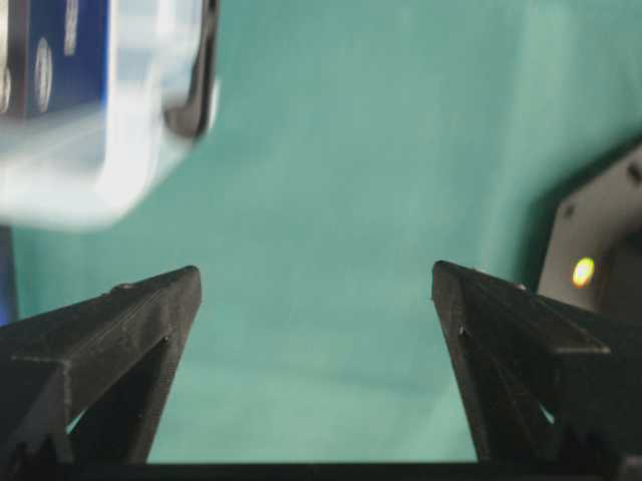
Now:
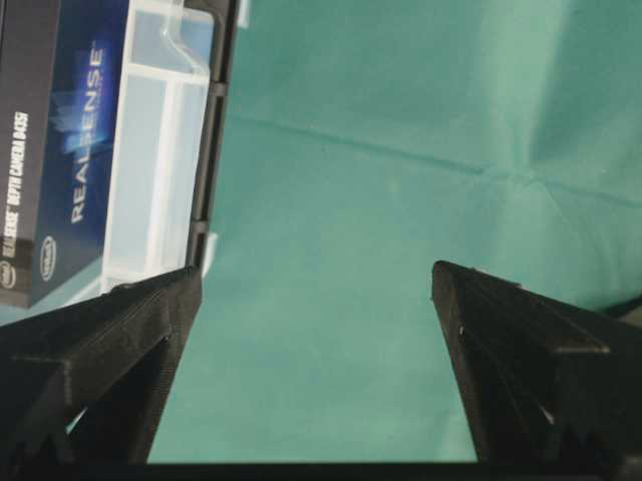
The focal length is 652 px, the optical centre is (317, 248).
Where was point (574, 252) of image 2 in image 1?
[595, 83]
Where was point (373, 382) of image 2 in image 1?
[392, 243]
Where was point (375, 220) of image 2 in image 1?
[385, 65]
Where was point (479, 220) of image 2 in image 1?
[495, 56]
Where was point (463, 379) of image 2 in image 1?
on the gripper
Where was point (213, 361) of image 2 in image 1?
[223, 234]
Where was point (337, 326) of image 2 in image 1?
[351, 185]
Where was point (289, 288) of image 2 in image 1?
[298, 147]
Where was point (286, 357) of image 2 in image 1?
[300, 224]
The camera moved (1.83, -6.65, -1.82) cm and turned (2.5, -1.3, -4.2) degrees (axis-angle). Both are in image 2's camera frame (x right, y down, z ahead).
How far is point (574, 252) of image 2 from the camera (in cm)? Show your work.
Same point in image 1: (595, 83)
Lens distortion: small
With the camera's turn undone = (595, 83) rotated by (-2.5, 1.3, 4.2) degrees = (620, 133)
Parallax in y = 133 - 252 = -119 px
Pixels from centre = 133 - 248 = -115 px
Depth = (focal length * move down - pixels from centre * move ahead) / parallax = (652 * (-6.65) - (-115) * (-1.82)) / (-119) = (-4335.8 - 209.3) / (-119) = -4545.1 / (-119) = 38.2 cm
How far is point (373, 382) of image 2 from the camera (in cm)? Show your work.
Same point in image 1: (392, 243)
Lens distortion: small
With the camera's turn undone = (392, 243) rotated by (-2.5, 1.3, 4.2) degrees = (406, 278)
Parallax in y = 278 - 382 = -104 px
Pixels from centre = 278 - 248 = 30 px
Depth = (focal length * move down - pixels from centre * move ahead) / parallax = (652 * (-6.65) - 30 * (-1.82)) / (-104) = (-4335.8 - (-54.6)) / (-104) = -4281.2 / (-104) = 41.2 cm
